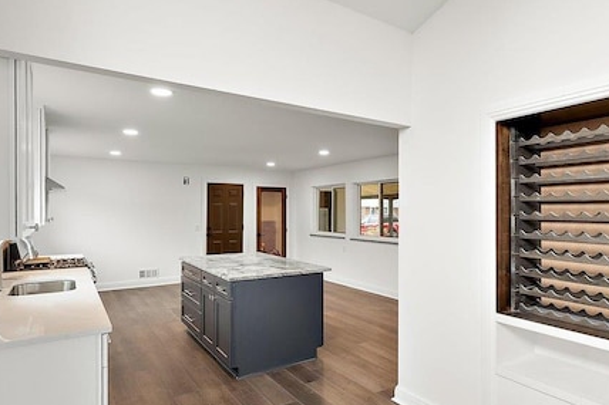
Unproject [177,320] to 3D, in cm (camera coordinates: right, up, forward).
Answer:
(-164, -156, 551)

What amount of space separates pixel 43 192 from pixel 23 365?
1708 mm

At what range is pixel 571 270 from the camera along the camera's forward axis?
6.80ft

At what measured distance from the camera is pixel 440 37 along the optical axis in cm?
265

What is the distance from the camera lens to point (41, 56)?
1.78 meters

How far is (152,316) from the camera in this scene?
5739mm

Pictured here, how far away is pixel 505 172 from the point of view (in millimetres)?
2221

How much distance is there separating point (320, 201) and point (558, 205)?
6.97 metres

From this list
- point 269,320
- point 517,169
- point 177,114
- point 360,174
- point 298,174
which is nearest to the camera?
point 517,169

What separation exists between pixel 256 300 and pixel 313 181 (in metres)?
5.52

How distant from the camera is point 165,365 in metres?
3.89

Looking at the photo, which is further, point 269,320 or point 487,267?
point 269,320

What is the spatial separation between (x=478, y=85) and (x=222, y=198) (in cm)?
702

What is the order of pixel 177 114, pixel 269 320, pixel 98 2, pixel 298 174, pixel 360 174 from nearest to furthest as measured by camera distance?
pixel 98 2
pixel 269 320
pixel 177 114
pixel 360 174
pixel 298 174

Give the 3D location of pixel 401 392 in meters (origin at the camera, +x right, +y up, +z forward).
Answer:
(0.74, -1.43, 2.90)

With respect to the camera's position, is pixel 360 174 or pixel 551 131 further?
pixel 360 174

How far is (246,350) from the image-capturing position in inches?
141

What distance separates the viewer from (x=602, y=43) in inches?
68.8

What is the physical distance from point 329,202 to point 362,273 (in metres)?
2.02

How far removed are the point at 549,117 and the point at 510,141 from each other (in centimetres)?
24

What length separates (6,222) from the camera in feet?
5.88

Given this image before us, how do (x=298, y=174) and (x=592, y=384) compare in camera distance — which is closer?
(x=592, y=384)

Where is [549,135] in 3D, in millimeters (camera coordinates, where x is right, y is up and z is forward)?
(1352, 368, 2086)
